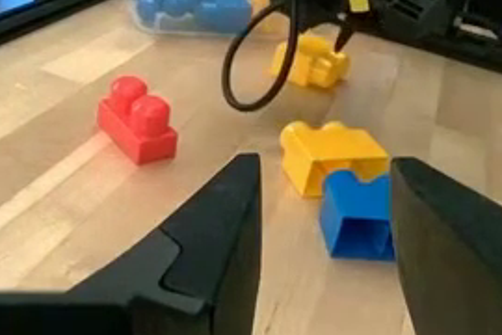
1. To get to the red block near (132,112), must the yellow block near (331,147) move right or left in the picture?
Left.
2. Looking at the gripper camera image, is the red block near (132,112) wider than 6 centimeters?
No.
3. Where the red block near (132,112) is the reference, is the blue brick near (356,203) right or left of it in the photo?
Right.
4. Which direction on screen, down or up, brings the blue brick near (356,203) to the yellow block near (331,147)?
Up.
